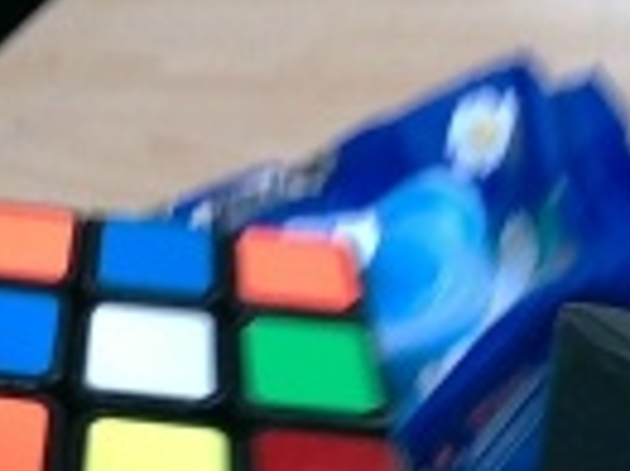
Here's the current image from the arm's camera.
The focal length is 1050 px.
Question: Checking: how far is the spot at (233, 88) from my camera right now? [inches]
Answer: 17.5 inches

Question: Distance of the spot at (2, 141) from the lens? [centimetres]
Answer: 47.8 centimetres

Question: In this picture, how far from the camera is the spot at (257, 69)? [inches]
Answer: 17.8 inches

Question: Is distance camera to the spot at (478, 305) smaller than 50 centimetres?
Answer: yes

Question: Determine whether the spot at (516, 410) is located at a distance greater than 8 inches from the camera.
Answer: yes

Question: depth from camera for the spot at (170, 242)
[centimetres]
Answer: 13.6 centimetres

